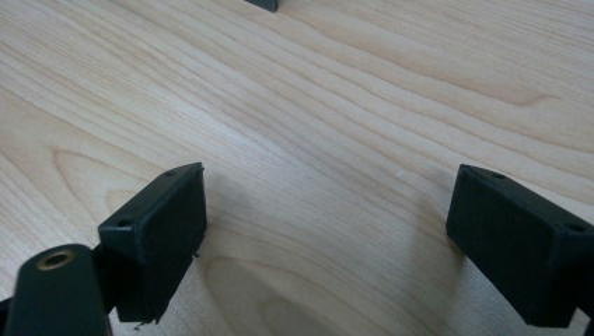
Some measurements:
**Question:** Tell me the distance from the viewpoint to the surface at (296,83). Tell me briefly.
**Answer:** Looking through the camera, the surface at (296,83) is about 13.1 cm away.

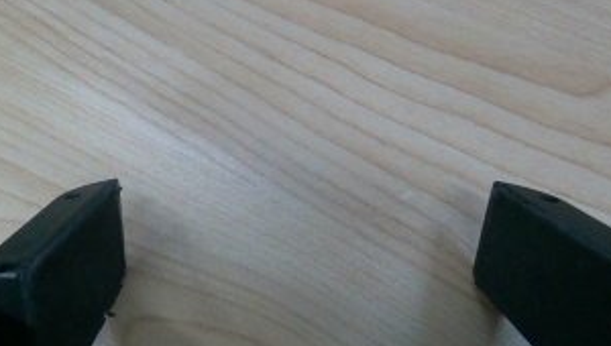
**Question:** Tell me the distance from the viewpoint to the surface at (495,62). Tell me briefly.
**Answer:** Looking through the camera, the surface at (495,62) is about 13.9 cm away.

